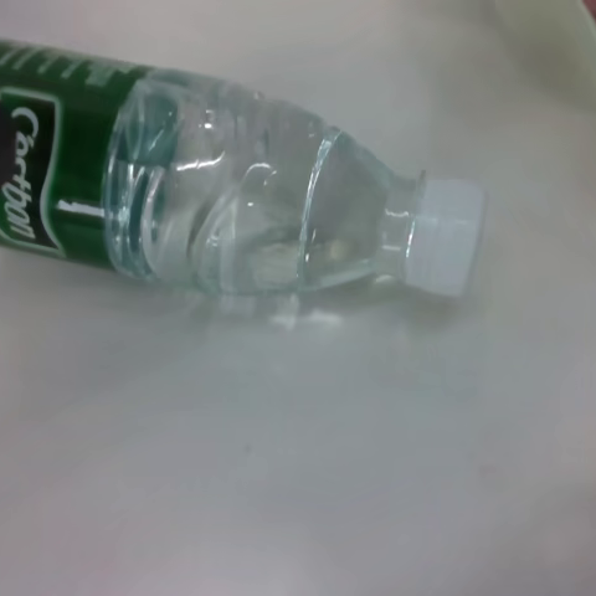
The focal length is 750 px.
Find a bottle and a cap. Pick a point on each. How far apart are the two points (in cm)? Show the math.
Bottle: at (169, 176), depth ≈ 19.8 cm
Cap: at (448, 217), depth ≈ 20.1 cm
Gap across the image ≈ 7.5 cm
Depth gap = 20.1 − 19.8 = 0.3 cm
Total distance = √(gap across the image² + depth gap²) = √(7.5² + 0.3²) = 7.5 cm
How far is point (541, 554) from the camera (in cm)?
20.5
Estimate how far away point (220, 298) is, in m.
0.240
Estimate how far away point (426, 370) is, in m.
0.228
